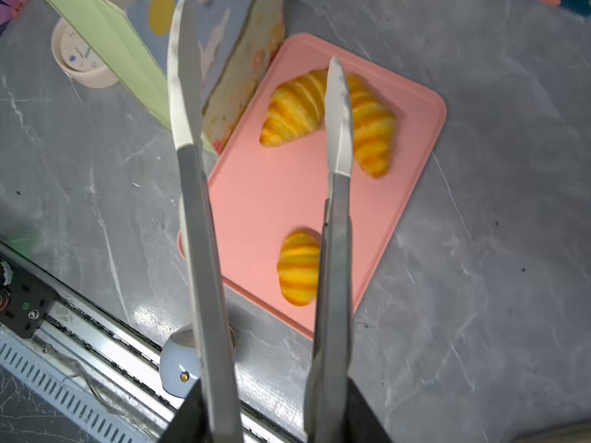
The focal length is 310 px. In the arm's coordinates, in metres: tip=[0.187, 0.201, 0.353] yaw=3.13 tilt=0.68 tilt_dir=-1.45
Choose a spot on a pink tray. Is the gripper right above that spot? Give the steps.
Pink tray: pixel (268, 185)
Going straight down, the gripper lands at: (268, 392)
Error right in the image ≈ -0.037 m
Error up in the image ≈ 0.169 m
Image right, in the arm's axes = (cos(yaw), sin(yaw)) = (cos(3.13), sin(3.13)) = (-1.000, 0.012)
Image up, in the arm's axes = (-sin(yaw), cos(yaw)) = (-0.012, -1.000)
Move = error right × image right + error up × image up = -0.037 × (-1.000, 0.012) + 0.169 × (-0.012, -1.000) = (0.035, -0.169) m
New position = tip + move = (0.187, 0.201) + (0.035, -0.169) = (0.222, 0.032) m
Length of the move = √(0.035² + (-0.169)²) = 0.173 m
Lined up (within 0.02 m)? 0.173 ≥ 0.02, so no
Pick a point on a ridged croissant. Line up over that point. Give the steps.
Ridged croissant: pixel (295, 112)
Going straight down, the gripper lands at: (268, 392)
Error right in the image ≈ 0.007 m
Error up in the image ≈ 0.251 m
Image right, in the arm's axes = (cos(yaw), sin(yaw)) = (cos(3.13), sin(3.13)) = (-1.000, 0.012)
Image up, in the arm's axes = (-sin(yaw), cos(yaw)) = (-0.012, -1.000)
Move = error right × image right + error up × image up = 0.007 × (-1.000, 0.012) + 0.251 × (-0.012, -1.000) = (-0.010, -0.251) m
New position = tip + move = (0.187, 0.201) + (-0.010, -0.251) = (0.177, -0.050) m
Length of the move = √((-0.010)² + (-0.251)²) = 0.251 m
Lined up before the move (within 0.02 m)? 0.251 ≥ 0.02, so no
